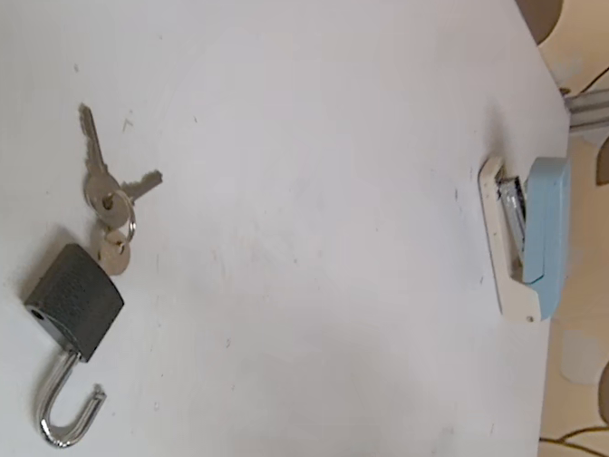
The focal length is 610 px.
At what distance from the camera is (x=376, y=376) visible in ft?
1.373

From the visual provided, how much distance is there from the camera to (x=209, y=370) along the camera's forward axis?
0.282 meters

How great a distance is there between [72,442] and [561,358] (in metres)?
0.749

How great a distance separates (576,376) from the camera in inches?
32.09

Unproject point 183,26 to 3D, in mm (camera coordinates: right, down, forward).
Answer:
(-56, -82, 284)

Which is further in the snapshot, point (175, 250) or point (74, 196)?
point (175, 250)

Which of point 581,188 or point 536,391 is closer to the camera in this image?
point 536,391

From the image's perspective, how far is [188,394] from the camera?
10.55 inches

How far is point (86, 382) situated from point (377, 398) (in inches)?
9.56

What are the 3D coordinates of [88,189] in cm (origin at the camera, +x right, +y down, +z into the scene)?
(-8.5, -1.3, 23.1)

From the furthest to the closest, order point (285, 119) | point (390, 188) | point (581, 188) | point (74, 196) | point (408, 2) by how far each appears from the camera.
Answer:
point (581, 188) → point (408, 2) → point (390, 188) → point (285, 119) → point (74, 196)

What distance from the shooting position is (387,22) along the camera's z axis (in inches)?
17.74

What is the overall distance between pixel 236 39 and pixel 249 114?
3.3 cm

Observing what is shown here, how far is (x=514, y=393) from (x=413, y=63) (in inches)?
13.96

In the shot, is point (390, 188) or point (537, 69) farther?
point (537, 69)

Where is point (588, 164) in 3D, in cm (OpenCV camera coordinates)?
(36.3, -6.7, 90.2)

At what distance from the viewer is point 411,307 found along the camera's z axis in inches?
18.45

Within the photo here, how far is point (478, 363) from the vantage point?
0.583m

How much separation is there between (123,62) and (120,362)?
11.4 centimetres

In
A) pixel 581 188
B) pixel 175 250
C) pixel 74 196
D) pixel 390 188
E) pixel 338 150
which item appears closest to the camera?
pixel 74 196

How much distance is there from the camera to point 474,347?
0.573m

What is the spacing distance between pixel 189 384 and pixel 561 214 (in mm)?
412

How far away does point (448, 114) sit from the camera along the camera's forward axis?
53.5cm
